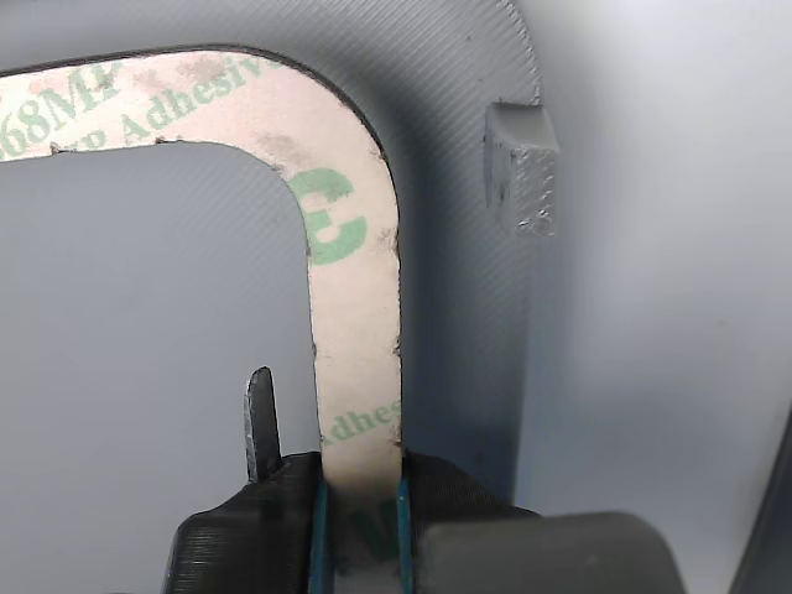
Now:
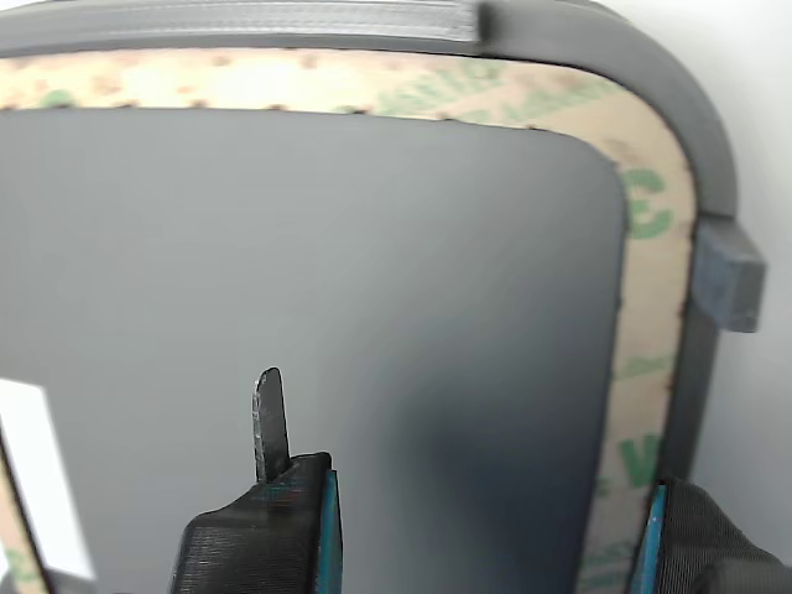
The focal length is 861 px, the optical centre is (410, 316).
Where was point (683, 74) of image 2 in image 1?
out of view
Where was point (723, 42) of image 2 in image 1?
out of view
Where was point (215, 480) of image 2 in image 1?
[24, 461]
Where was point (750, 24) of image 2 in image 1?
out of view
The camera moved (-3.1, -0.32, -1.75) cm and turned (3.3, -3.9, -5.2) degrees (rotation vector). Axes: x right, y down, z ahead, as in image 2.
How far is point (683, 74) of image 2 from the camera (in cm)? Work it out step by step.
In image 1: out of view, so can't triangulate
Depth by eye ≈ 12.5 cm
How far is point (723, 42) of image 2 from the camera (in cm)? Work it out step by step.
In image 1: out of view, so can't triangulate
Depth by eye ≈ 16.7 cm
